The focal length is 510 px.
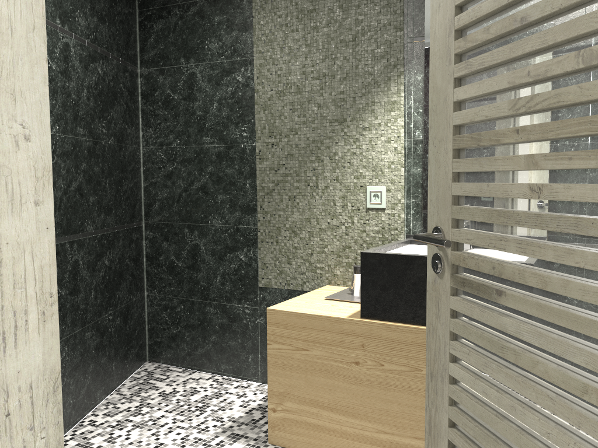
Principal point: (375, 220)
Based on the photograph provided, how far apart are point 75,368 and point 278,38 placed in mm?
2299

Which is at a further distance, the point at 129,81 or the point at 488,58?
the point at 129,81

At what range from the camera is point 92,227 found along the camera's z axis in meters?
3.07

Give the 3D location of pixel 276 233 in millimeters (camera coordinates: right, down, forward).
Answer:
(-650, 84, 3350)

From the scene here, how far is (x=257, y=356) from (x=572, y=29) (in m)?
3.04

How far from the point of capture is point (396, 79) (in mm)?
2945

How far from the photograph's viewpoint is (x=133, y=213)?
365cm

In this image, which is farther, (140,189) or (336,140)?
(140,189)

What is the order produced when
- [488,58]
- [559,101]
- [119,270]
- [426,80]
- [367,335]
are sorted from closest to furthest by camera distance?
[559,101] → [488,58] → [367,335] → [426,80] → [119,270]

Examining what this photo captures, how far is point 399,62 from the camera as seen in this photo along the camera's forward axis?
293cm

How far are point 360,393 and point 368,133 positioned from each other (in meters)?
1.47

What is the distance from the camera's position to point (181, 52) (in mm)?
3569

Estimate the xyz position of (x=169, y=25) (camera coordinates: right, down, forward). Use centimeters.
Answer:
(-145, -137, 360)

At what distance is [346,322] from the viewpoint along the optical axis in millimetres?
2455

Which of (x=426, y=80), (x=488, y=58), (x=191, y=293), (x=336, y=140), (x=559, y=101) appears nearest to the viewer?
(x=559, y=101)

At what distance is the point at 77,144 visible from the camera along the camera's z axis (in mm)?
2898

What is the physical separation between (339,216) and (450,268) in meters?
1.74

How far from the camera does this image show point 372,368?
7.93ft

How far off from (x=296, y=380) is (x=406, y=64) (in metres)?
1.83

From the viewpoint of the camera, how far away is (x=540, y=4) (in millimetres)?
1103

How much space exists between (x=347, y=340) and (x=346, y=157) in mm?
1162

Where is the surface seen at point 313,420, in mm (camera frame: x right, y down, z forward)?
(-315, 1009, 2570)
